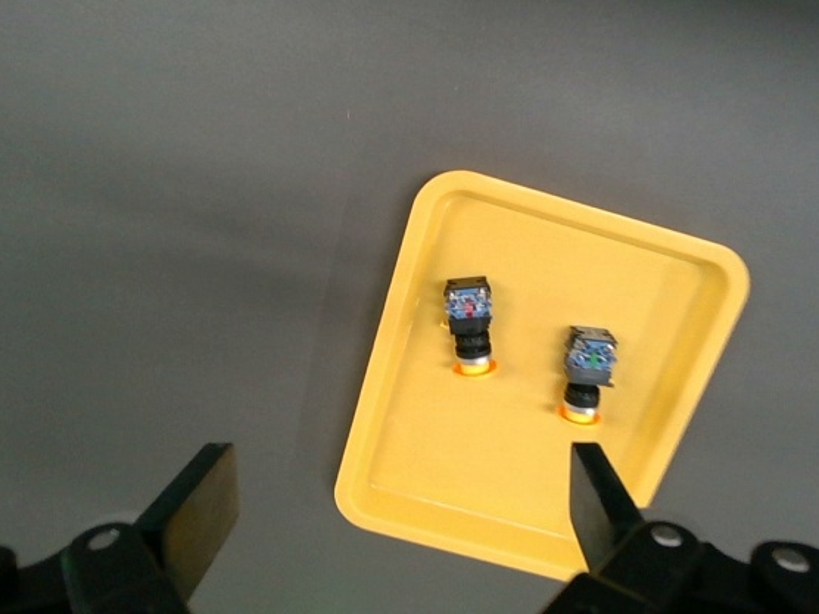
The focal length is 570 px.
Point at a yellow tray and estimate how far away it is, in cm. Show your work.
Pixel: (457, 463)
Edge pixels: (376, 338), (685, 428)
Apparent size = sqrt((685 - 376)^2 + (428 - 338)^2) = 322 px
Physical size: about 26.9 cm
Distance from the camera = focal length * physical size / apparent size = 570 * 26.9 / 322 = 47.6 cm
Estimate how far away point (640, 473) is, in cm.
49.3
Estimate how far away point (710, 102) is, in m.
0.428
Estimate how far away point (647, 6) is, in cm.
41.1
